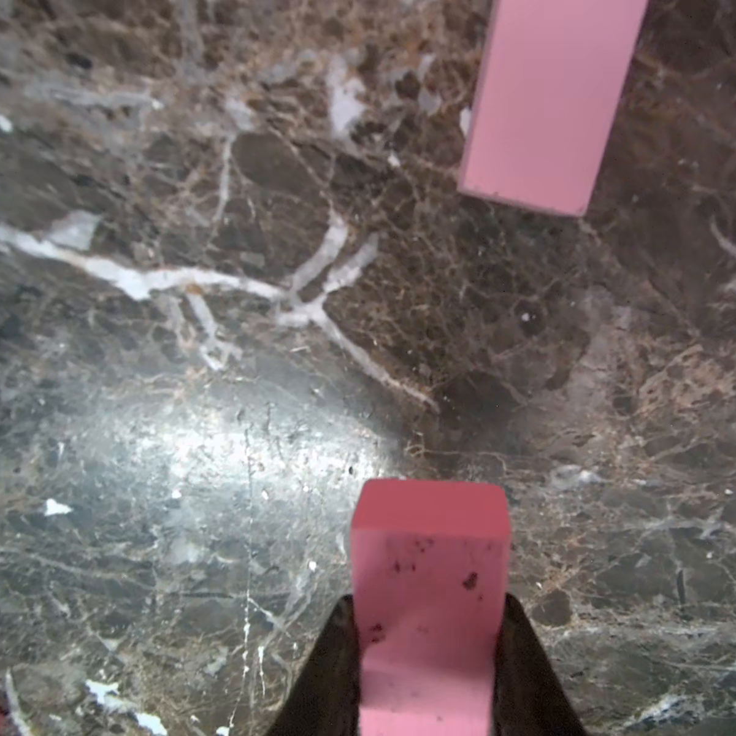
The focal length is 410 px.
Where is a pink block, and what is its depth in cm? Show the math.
Location: (559, 49)
Opposite edges: (479, 78), (615, 110)
Span in pixels = √((615 − 479)² + (110 − 78)²) = 140 px
Actual span ≈ 3.0 cm
Distance = focal length × actual span ÷ span in pixels = 410 × 3.0 ÷ 140 = 8.8 cm
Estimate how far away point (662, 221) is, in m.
0.112
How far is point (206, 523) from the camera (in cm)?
13.7
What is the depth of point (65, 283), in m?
0.110
